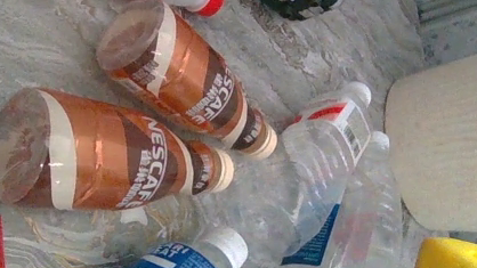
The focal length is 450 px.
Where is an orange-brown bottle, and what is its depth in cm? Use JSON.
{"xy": [69, 152], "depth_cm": 20.0}
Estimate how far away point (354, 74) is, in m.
0.561
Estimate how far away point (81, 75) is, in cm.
28.8
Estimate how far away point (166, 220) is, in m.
0.310
